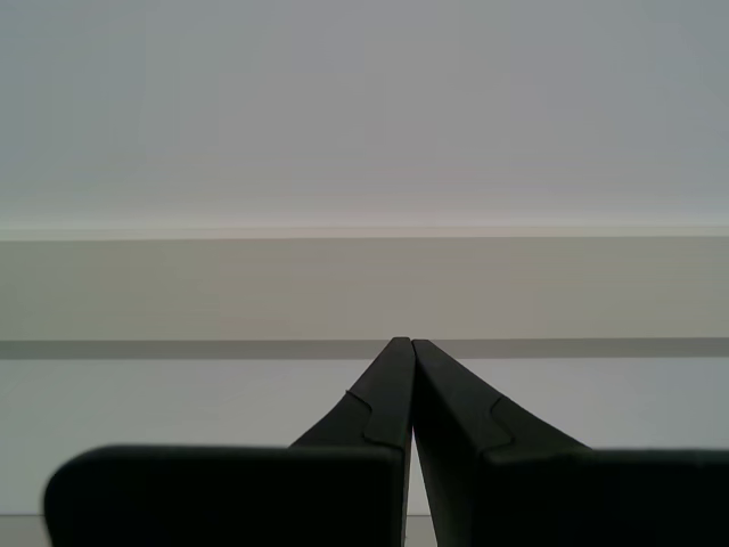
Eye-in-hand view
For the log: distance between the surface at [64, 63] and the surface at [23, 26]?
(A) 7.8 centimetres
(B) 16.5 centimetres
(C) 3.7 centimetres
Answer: (C) 3.7 centimetres
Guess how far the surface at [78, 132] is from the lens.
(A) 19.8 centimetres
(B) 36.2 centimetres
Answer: (B) 36.2 centimetres
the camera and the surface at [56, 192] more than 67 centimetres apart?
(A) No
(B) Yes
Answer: (A) No
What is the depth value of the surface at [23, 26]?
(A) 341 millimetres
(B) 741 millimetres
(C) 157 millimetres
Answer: (A) 341 millimetres
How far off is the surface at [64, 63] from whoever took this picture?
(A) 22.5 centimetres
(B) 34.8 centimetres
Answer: (B) 34.8 centimetres
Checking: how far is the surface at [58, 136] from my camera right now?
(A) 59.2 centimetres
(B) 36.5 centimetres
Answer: (B) 36.5 centimetres
